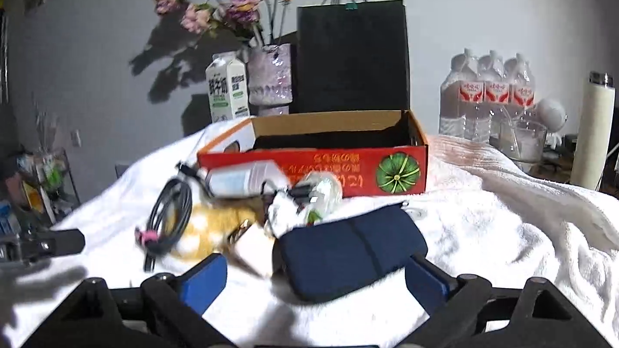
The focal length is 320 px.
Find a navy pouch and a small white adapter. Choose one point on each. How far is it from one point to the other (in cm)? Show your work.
Navy pouch: pixel (350, 250), depth ≈ 26.0 cm
Small white adapter: pixel (253, 247), depth ≈ 26.1 cm
Gap across the image ≈ 8.0 cm
Depth gap = 26.1 - 26.0 = 0.1 cm
Total distance = √(gap across the image² + depth gap²) = √(8.0² + 0.1²) = 8.0 cm
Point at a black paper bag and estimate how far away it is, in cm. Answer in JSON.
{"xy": [353, 56], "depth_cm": 64.3}
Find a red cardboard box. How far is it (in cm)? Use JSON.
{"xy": [316, 164], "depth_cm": 41.2}
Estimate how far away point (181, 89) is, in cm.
96.7
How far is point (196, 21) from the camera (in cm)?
60.7
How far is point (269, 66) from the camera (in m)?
0.70
